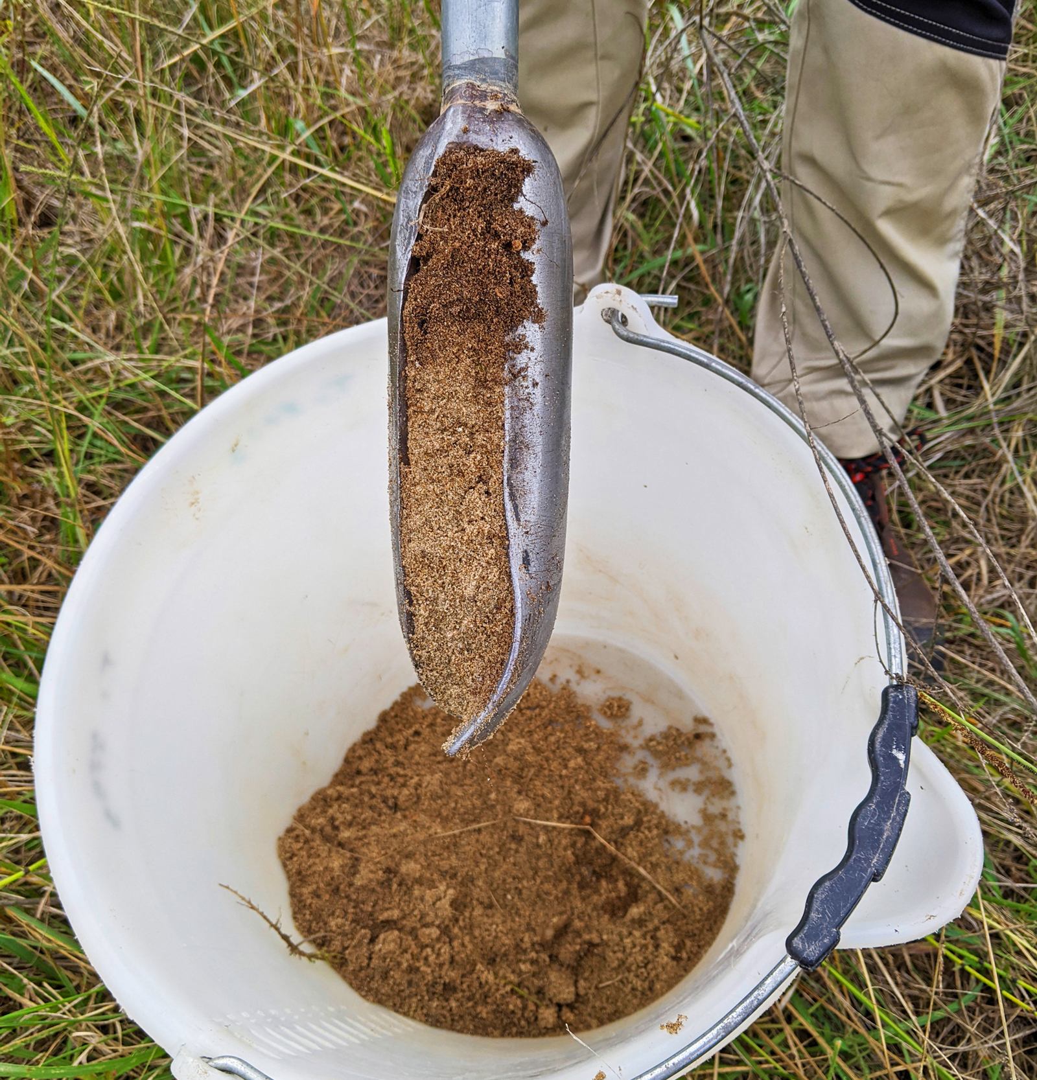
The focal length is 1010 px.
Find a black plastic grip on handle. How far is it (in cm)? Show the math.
Pixel: (863, 832)
Opposite edges: (809, 970), (915, 691)
Size in the image = sqrt((915 - 809)^2 + (970 - 691)^2) = 298 px
Actual size: about 10.4 cm
Depth = focal length * actual size / size in the image = 1010 * 10.4 / 298 = 35.2 cm
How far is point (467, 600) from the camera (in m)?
0.439
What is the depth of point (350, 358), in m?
0.517
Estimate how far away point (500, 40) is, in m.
0.377
